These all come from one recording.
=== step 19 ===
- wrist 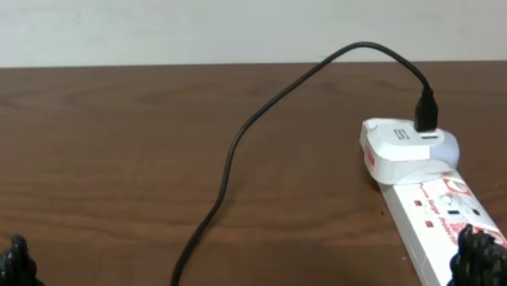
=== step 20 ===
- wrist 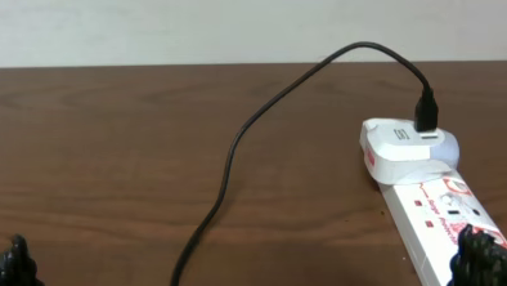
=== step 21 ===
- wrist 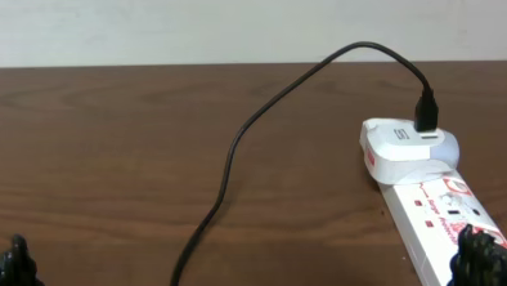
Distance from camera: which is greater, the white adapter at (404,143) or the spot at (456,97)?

the spot at (456,97)

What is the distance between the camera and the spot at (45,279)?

~29.0 centimetres

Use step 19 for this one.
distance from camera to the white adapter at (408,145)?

~33.1 centimetres

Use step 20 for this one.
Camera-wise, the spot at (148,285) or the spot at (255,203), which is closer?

the spot at (148,285)

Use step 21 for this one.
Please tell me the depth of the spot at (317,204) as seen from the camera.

~35.3 centimetres

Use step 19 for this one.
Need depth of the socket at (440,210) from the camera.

~30.7 centimetres

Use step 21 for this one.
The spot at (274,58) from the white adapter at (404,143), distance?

~31.7 centimetres

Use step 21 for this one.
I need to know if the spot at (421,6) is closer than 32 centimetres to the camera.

nope

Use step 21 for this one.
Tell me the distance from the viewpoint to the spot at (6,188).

~37.4 centimetres

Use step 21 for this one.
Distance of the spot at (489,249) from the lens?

~8.5 centimetres

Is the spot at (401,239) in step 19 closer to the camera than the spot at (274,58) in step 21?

yep

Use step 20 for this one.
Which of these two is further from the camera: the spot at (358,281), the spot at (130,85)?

the spot at (130,85)

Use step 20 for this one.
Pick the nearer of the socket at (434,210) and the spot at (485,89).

the socket at (434,210)

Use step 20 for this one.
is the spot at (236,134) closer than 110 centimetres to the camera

yep

